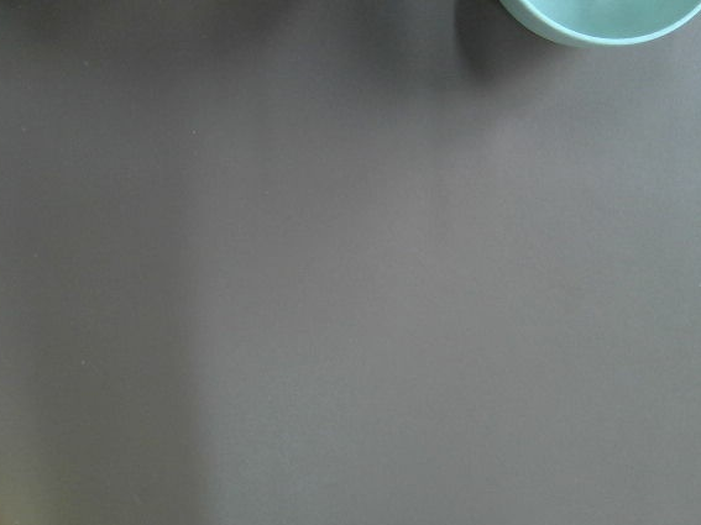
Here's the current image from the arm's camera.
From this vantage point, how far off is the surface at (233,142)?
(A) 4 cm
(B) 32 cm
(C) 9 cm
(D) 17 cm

B

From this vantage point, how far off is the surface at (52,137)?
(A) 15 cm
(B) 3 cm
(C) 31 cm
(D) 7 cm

C

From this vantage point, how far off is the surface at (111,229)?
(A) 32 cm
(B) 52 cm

A

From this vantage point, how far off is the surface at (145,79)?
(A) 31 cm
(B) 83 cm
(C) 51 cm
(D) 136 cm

A

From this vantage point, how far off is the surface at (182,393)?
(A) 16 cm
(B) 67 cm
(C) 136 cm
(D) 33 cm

D

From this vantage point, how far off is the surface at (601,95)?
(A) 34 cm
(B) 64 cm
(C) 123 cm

A

